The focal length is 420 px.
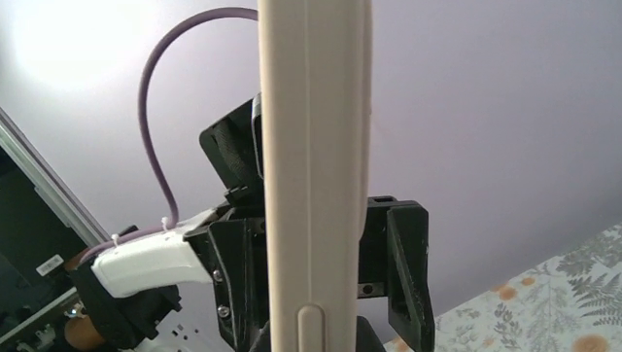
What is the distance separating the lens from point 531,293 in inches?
26.22

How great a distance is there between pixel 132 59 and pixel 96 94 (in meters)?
0.097

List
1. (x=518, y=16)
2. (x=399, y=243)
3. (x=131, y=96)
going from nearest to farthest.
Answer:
(x=399, y=243), (x=518, y=16), (x=131, y=96)

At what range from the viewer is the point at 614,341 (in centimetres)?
51.1

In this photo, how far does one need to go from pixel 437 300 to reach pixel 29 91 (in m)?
0.865

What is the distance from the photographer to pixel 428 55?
2.275ft

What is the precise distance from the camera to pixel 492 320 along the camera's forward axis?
0.668 metres

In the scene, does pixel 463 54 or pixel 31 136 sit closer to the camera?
pixel 463 54

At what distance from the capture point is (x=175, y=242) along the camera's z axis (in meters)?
0.391

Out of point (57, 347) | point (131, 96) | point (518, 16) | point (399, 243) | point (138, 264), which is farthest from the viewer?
point (57, 347)

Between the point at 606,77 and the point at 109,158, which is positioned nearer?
the point at 606,77

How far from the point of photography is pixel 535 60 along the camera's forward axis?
0.682 meters

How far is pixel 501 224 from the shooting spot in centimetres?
75.8

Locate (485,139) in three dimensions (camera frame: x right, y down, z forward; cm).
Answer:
(30.1, -6.2, 72.2)

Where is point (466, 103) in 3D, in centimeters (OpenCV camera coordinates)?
(26.3, -12.2, 70.8)

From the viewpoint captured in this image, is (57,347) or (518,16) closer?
(518,16)

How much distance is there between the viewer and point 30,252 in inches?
35.39

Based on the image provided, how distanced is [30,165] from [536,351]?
925mm

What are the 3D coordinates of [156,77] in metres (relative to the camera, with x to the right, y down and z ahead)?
(-0.270, -0.172, 0.738)

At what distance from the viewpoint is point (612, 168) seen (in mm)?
716

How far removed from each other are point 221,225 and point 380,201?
97mm

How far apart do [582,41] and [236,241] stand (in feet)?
2.314

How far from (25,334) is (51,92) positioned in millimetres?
614
